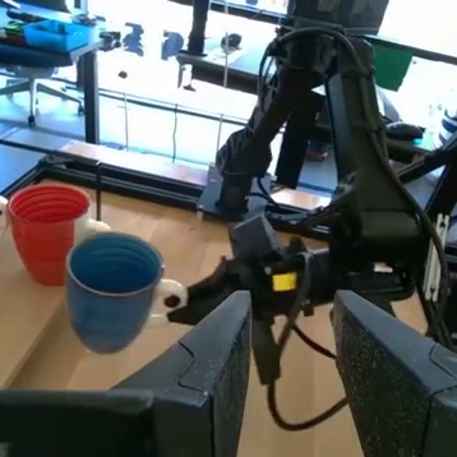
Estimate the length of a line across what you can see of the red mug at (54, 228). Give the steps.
True span ~ 10.0 cm
Edges: (18, 252), (91, 205)
Apparent span = sqrt((91 - 18)**2 + (252 - 205)**2) = 87 px
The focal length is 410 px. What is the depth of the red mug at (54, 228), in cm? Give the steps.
Distance = focal length * true span / apparent span = 410 * 10.0 / 87 = 47.1 cm
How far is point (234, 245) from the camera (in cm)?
43.3
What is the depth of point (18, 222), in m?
0.451
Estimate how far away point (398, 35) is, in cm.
315.4
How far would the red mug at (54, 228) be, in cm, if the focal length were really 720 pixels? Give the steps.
Distance = focal length * true span / apparent span = 720 * 10.0 / 87 = 82.8 cm
